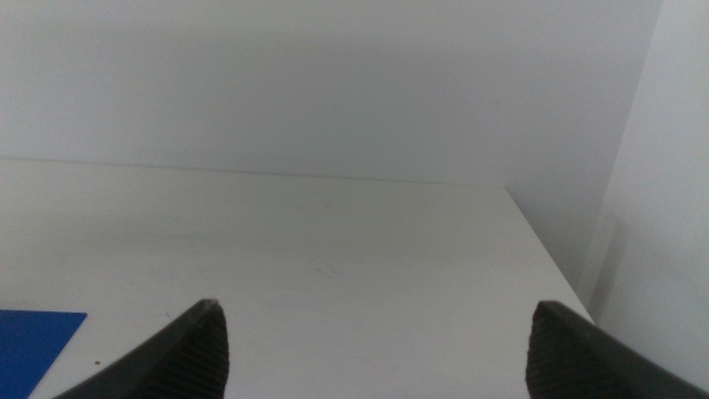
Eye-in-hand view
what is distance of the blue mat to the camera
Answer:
about 13.9 in
